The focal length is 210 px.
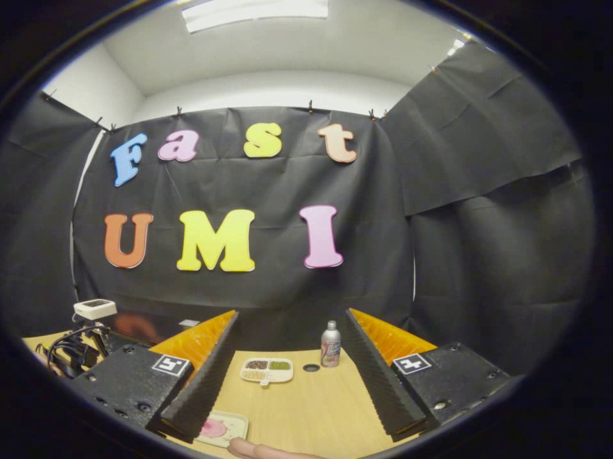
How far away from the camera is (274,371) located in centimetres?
48.2

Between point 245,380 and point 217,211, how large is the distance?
0.753 meters

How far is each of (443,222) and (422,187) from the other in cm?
21.6

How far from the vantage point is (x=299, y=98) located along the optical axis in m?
1.126

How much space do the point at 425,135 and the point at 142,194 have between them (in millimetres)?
1381

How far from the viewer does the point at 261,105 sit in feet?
3.235

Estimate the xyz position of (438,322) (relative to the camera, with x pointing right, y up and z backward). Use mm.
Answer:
(576, -441, -652)

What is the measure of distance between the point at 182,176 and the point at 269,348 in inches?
38.38

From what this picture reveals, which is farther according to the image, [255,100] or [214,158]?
[255,100]

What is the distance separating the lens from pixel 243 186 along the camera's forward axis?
857 mm

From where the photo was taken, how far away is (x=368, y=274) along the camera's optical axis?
0.876 metres

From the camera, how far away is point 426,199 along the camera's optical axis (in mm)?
798

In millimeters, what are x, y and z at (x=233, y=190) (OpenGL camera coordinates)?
(-318, 195, -847)

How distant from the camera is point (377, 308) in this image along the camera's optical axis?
2.752ft

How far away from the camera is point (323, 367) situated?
21.12 inches

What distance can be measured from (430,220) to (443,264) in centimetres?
22.1

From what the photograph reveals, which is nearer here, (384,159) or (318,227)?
(318,227)

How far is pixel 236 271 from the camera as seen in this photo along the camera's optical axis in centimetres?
79.1

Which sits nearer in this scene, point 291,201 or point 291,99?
point 291,201

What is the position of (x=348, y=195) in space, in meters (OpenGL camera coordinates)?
(0.193, 0.174, -0.903)

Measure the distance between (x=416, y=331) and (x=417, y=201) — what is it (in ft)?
2.290
